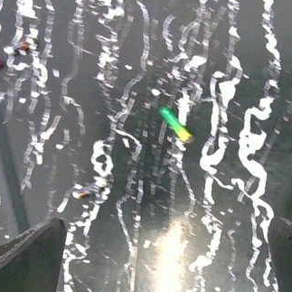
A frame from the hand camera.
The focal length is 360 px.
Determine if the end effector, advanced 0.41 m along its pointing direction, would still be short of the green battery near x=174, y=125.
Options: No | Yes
No
